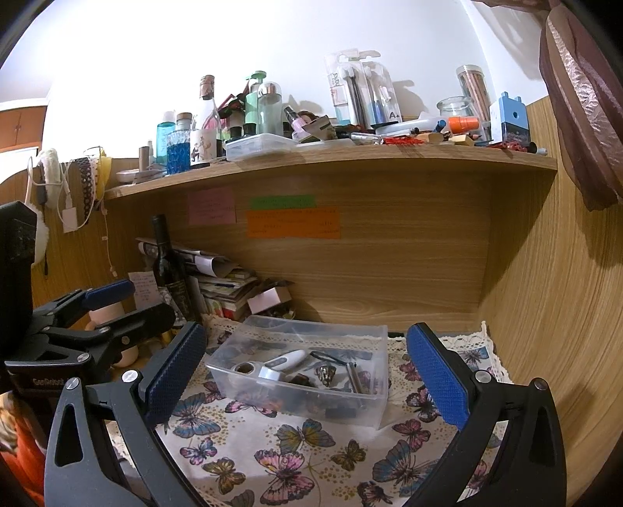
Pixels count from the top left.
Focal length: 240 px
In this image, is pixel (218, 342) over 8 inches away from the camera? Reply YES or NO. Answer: YES
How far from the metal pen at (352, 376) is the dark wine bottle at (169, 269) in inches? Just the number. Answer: 15.0
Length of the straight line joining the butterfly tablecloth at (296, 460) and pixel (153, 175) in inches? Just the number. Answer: 19.9
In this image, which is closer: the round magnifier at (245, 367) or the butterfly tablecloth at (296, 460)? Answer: butterfly tablecloth
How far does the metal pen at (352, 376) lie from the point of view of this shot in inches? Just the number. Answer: 14.3
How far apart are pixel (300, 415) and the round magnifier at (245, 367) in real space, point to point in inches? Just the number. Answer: 4.7
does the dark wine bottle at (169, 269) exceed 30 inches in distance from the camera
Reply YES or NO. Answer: NO
